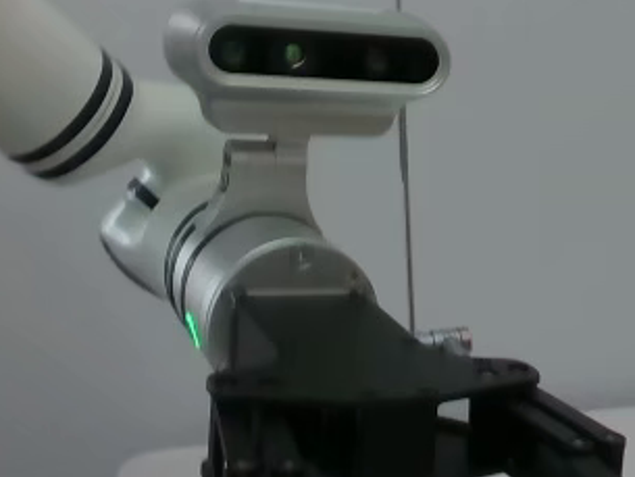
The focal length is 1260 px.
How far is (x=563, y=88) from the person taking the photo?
2.779ft

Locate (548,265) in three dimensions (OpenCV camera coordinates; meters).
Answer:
(0.160, 0.019, 0.869)

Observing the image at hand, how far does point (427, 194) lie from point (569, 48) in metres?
0.139

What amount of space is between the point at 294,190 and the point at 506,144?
0.425 m

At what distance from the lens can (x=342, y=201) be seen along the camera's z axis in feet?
2.808

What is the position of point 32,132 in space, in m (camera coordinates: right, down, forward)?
(-0.106, -0.040, 0.482)

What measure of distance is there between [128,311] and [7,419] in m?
0.104

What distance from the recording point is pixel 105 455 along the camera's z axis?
86.7 cm

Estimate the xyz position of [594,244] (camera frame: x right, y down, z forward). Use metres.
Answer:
(0.192, 0.005, 0.868)

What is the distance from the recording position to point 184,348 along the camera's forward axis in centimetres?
85.7

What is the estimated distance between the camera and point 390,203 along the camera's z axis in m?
0.857

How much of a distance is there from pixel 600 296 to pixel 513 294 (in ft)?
0.205

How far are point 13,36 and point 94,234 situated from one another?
381 millimetres

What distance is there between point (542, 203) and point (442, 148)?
8.0 centimetres

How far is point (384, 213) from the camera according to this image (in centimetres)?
85.8

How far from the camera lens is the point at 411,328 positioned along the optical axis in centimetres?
87.0

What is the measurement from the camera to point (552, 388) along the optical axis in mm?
881

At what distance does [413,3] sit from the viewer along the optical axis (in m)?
0.832
